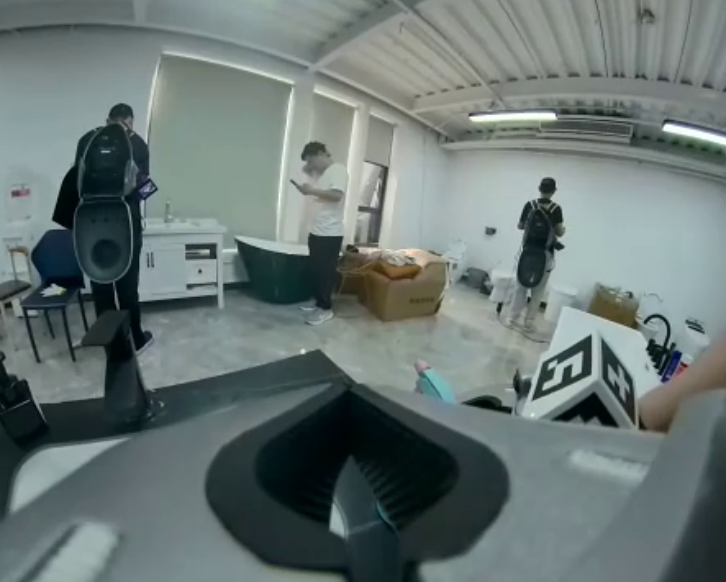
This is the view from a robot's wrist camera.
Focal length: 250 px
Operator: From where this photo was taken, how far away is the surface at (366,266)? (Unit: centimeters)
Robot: 247.4 centimeters
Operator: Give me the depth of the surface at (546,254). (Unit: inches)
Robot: 92.2 inches
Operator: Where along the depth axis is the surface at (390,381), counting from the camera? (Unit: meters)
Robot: 1.660 meters
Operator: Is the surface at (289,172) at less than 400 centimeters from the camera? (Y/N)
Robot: Y
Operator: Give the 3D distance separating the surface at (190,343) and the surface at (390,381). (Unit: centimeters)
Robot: 146.5 centimeters
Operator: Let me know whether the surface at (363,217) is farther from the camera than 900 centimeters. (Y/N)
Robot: N
